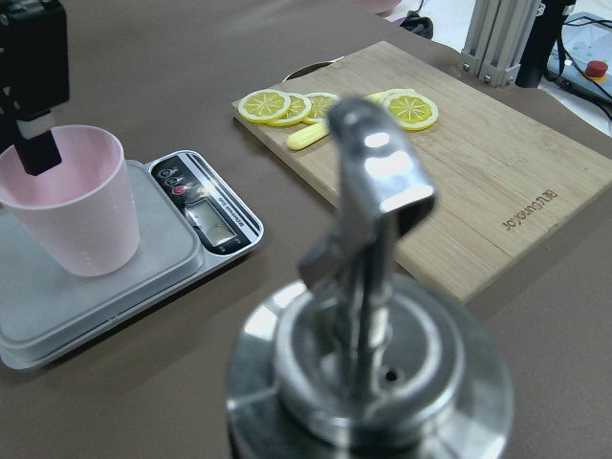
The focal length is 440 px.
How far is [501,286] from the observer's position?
348 millimetres

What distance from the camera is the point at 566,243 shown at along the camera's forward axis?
376 millimetres

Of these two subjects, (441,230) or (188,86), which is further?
(188,86)

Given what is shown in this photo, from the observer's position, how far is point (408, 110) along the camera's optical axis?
465 millimetres

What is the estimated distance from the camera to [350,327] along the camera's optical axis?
118 millimetres

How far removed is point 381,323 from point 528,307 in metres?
0.27

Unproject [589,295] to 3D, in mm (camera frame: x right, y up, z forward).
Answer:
(218, -53, 341)

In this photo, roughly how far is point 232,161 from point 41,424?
276 millimetres

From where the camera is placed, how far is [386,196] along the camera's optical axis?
0.09 m

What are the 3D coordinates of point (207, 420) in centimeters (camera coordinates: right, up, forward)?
(-6.4, -12.4, 28.5)

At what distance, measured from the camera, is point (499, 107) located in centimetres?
47.9

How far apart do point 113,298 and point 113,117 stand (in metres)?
0.29

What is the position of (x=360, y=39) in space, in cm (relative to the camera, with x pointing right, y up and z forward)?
(7.5, 26.7, 62.6)

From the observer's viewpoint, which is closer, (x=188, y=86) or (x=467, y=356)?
(x=467, y=356)

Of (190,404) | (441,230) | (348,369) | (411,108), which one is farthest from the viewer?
(411,108)

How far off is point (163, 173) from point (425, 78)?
0.32 meters

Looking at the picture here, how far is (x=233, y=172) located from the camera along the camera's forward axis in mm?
443

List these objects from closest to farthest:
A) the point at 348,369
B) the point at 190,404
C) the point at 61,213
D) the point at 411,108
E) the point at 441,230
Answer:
the point at 348,369
the point at 61,213
the point at 190,404
the point at 441,230
the point at 411,108

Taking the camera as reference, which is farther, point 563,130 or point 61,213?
point 563,130

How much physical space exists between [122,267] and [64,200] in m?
0.06

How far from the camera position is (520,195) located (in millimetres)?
391

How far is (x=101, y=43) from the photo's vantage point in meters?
0.64
